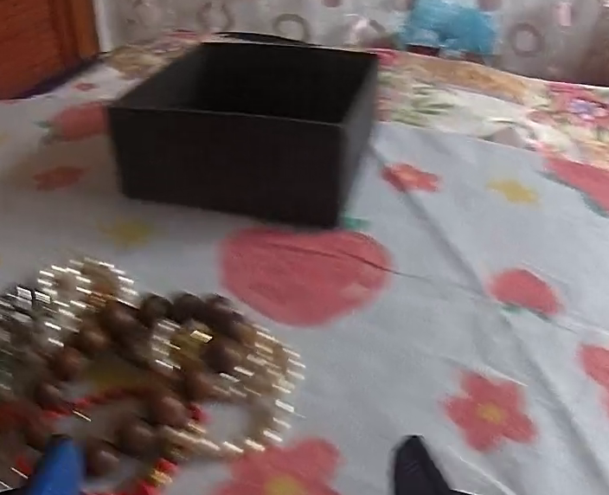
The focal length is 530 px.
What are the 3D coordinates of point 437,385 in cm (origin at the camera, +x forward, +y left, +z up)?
(19.0, -5.0, -5.0)

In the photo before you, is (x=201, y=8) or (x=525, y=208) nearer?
(x=525, y=208)

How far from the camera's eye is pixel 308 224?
27.0cm

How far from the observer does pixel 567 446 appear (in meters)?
0.167

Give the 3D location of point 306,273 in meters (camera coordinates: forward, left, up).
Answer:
(0.239, -0.001, -0.012)

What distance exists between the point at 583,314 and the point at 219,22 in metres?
2.193

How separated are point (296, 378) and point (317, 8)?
2079 millimetres

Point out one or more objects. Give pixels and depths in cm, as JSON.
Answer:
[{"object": "strawberry-print cloth", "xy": [541, 385], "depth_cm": 19.0}]

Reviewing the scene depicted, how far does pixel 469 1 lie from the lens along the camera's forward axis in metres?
1.866

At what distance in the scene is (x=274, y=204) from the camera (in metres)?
0.266

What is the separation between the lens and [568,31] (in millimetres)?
1764

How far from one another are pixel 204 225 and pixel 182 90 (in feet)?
0.376

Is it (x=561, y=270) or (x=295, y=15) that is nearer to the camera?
(x=561, y=270)

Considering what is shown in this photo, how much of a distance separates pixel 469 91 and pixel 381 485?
1.240 m

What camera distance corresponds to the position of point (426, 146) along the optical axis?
348mm

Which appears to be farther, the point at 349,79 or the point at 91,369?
the point at 349,79

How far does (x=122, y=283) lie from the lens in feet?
0.744

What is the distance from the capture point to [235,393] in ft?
0.592
